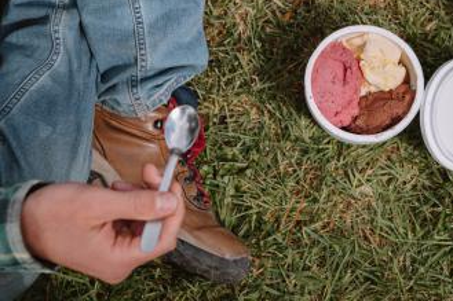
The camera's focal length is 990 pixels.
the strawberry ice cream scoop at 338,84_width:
5.6 cm.
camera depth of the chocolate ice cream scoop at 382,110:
113.9 cm.
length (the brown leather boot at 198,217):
25.8 cm.
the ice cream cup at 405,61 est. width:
14.1 cm.
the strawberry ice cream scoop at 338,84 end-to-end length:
9.7 cm.
